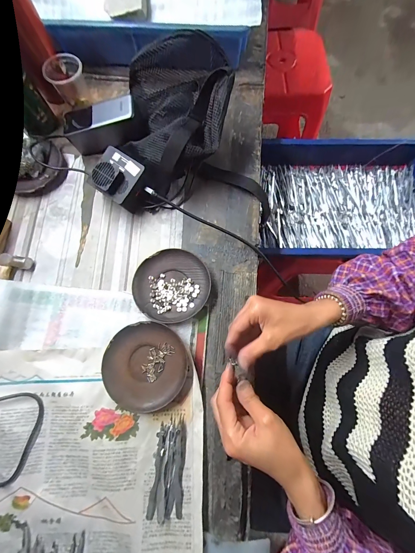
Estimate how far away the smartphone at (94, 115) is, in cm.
41.9
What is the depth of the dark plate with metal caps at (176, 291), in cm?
38.1
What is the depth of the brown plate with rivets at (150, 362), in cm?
34.7
